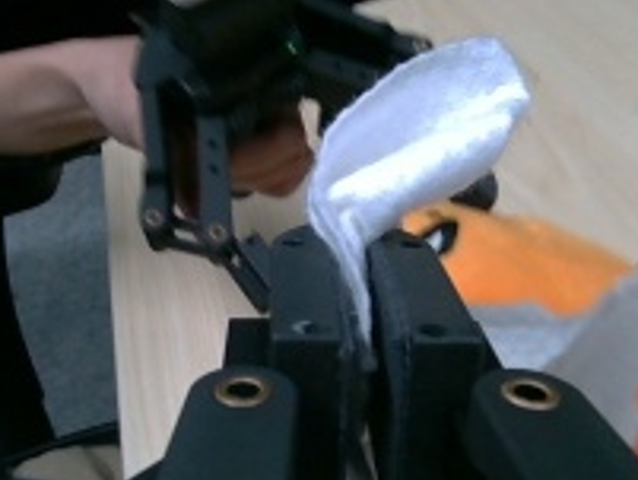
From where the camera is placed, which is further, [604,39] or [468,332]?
[604,39]

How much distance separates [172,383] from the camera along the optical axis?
1.070 ft

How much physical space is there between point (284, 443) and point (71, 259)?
146.3 centimetres

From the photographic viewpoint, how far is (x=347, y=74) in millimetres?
258

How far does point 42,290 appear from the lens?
1374mm

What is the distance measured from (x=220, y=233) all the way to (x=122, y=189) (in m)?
0.235

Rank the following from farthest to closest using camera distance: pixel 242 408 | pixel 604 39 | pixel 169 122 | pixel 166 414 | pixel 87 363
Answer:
pixel 87 363 > pixel 604 39 > pixel 166 414 > pixel 169 122 > pixel 242 408

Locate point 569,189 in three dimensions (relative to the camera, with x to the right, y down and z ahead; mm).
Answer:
(131, -27, 372)

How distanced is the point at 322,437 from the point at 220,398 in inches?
0.64

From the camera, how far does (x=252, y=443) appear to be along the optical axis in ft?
0.206

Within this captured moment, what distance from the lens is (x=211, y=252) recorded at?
232 millimetres

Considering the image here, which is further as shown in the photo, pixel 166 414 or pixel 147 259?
pixel 147 259

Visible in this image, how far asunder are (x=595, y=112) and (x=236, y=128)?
0.251 meters

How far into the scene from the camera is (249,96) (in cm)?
25.4

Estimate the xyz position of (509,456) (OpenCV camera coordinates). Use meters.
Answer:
(0.017, 0.020, 0.064)

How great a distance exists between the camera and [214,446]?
0.062 m

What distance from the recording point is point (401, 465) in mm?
80

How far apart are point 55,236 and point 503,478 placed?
5.081 ft

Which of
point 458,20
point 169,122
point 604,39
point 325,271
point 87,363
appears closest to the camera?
point 325,271

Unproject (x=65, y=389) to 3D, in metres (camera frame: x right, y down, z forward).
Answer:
(-0.445, 0.261, 1.183)

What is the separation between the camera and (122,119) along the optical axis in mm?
313

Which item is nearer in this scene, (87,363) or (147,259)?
(147,259)

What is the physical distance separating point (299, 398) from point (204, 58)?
0.617ft
